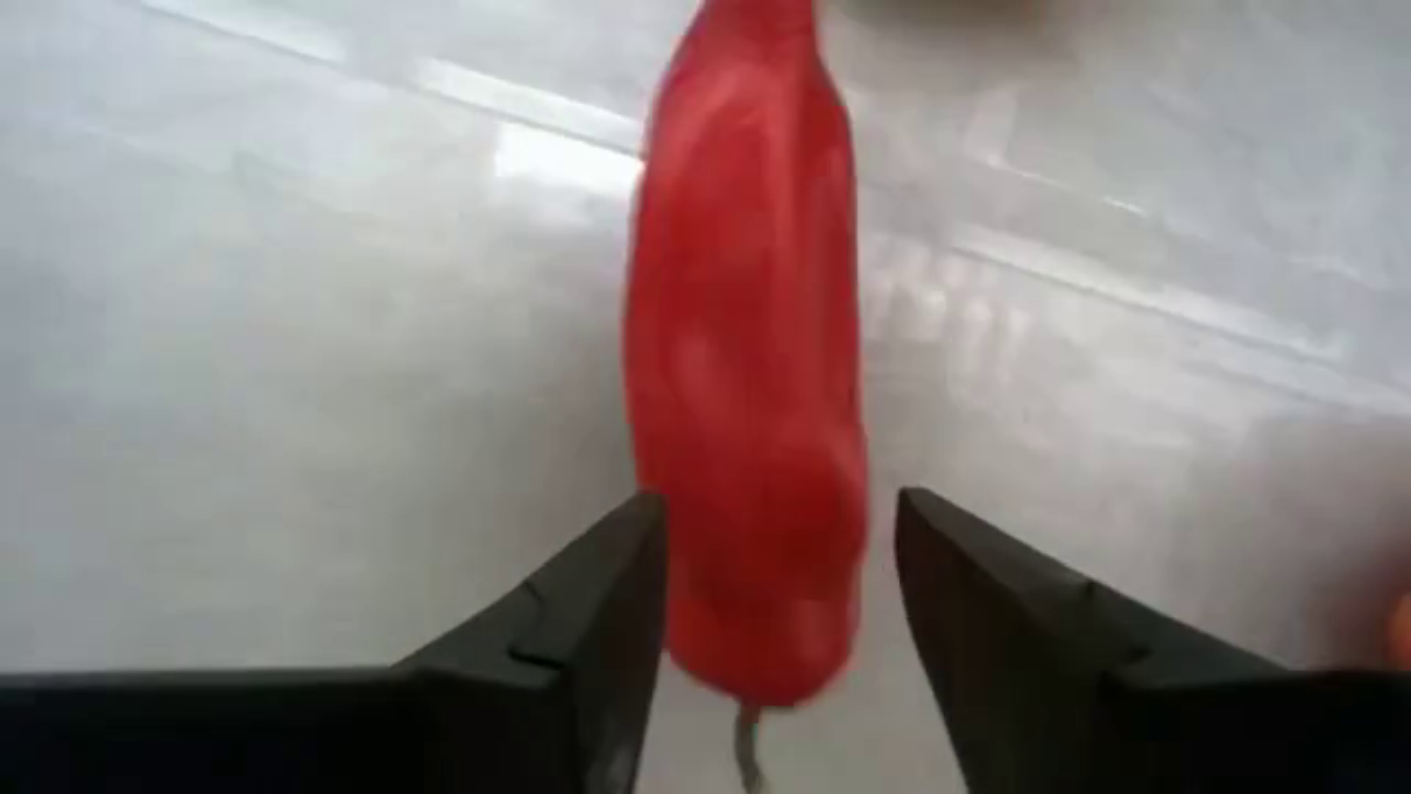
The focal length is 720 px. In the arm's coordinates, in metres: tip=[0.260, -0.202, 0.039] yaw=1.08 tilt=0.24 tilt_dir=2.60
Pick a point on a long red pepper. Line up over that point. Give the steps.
Long red pepper: pixel (748, 376)
Where the gripper would land: (778, 509)
Offset right in the image ≈ -0.005 m
Offset up in the image ≈ 0.022 m
Image right, in the arm's axes = (cos(yaw), sin(yaw)) = (cos(1.08), sin(1.08)) = (0.471, 0.882)
Image up, in the arm's axes = (-sin(yaw), cos(yaw)) = (-0.882, 0.471)
Move = offset right · image right + offset up · image up = -0.005 · (0.471, 0.882) + 0.022 · (-0.882, 0.471) = (-0.022, 0.006) m
Target = tip + move = (0.260, -0.202) + (-0.022, 0.006) = (0.238, -0.196) m
Length of the move = √((-0.022)² + 0.006²) = 0.023 m
Lined up before moving (within 0.02 m)? 0.023 ≥ 0.02, so no
